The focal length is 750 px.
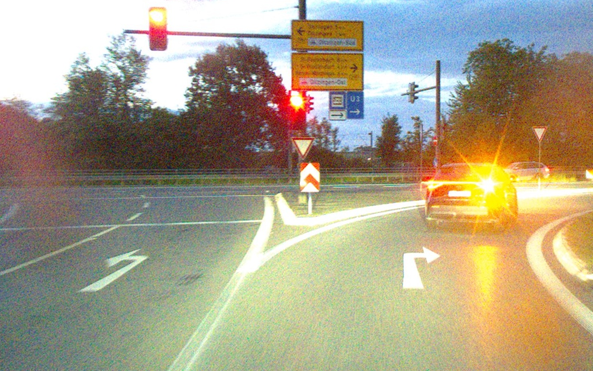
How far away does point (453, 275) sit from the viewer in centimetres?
1080

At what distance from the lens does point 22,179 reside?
184ft

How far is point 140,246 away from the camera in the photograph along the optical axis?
610 inches

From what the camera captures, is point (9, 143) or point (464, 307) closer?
point (464, 307)

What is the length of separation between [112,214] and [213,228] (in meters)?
7.77

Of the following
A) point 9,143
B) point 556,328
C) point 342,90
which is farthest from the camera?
point 9,143

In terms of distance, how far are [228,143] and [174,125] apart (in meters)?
4.96

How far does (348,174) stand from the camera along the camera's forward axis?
61935 millimetres

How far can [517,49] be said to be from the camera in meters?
73.9

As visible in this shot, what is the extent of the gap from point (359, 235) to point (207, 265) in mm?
5190

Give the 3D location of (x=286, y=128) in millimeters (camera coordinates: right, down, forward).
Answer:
(-801, -4741, 65684)

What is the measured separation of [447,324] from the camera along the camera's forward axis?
7572 millimetres

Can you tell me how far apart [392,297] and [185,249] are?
6.46 m

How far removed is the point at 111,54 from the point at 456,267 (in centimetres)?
5810

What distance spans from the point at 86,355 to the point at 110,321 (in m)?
1.48

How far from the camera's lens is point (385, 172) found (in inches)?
2942

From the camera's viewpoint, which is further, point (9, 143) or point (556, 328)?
point (9, 143)

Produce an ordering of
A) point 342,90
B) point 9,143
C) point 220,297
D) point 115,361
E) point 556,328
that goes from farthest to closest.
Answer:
point 9,143 > point 342,90 > point 220,297 > point 556,328 > point 115,361

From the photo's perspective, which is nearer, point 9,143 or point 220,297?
point 220,297

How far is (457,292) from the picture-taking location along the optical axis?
9569 millimetres

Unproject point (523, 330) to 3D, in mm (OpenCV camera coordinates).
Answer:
(2220, 1355, 7276)

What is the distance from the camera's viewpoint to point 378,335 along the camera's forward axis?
7002 millimetres

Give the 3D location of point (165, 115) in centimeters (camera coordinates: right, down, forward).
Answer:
(-1082, -553, 6313)
